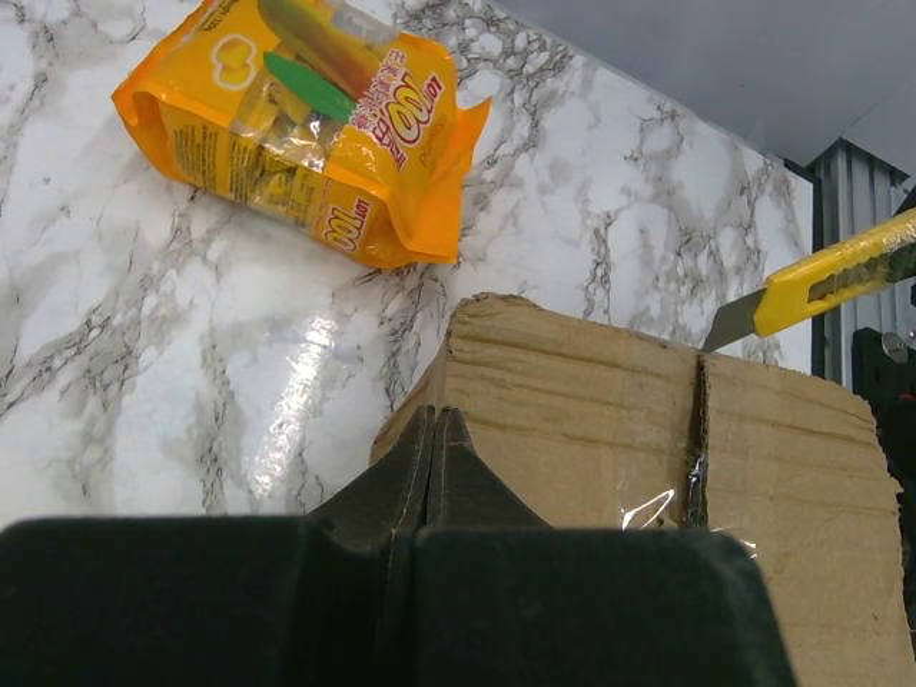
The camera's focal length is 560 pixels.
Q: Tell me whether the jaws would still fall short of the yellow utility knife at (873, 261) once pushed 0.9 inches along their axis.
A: yes
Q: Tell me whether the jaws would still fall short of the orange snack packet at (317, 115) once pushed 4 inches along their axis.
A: yes
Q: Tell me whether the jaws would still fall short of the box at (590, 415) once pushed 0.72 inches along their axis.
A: no
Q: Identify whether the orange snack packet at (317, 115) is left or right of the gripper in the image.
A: left
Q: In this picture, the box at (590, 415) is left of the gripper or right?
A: right
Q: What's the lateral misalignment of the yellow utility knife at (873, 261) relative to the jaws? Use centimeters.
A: 13.8 right
